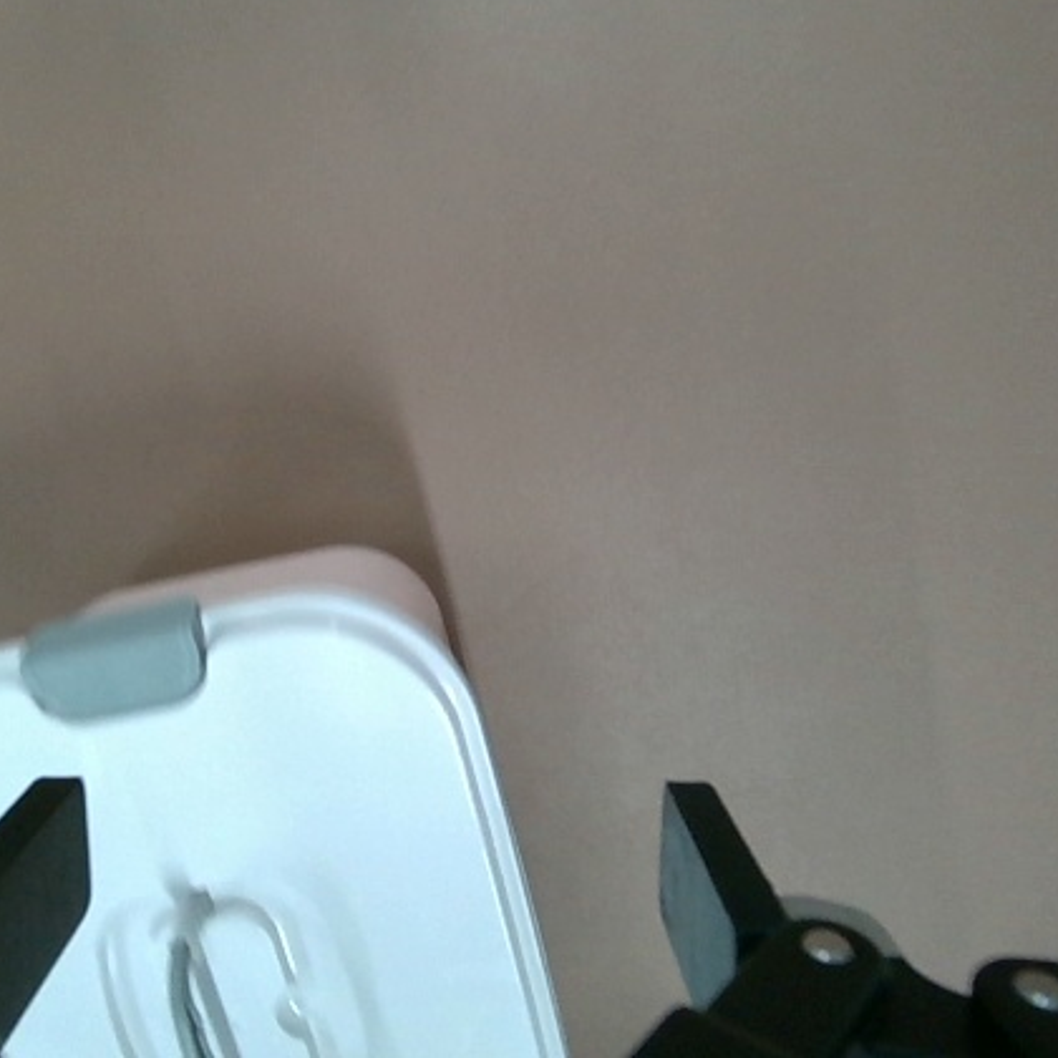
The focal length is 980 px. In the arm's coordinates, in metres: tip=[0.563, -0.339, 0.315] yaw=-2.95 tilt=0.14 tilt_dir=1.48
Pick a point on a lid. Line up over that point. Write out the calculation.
Lid: at (308, 880)
Going straight down, the gripper lands at: (438, 451)
Offset right in the image ≈ -0.046 m
Offset up in the image ≈ -0.130 m
Image right, in the arm's axes = (cos(yaw), sin(yaw)) = (cos(-2.95), sin(-2.95)) = (-0.982, -0.190)
Image up, in the arm's axes = (-sin(yaw), cos(yaw)) = (0.190, -0.982)
Move = offset right × image right + offset up × image up = -0.046 × (-0.982, -0.190) + (-0.130) × (0.190, -0.982) = (0.020, 0.136) m
New position = tip + move = (0.563, -0.339) + (0.020, 0.136) = (0.583, -0.203) m
Length of the move = √(0.020² + 0.136²) = 0.137 m
Already lined up (within 0.02 m)? 0.137 ≥ 0.02, so no
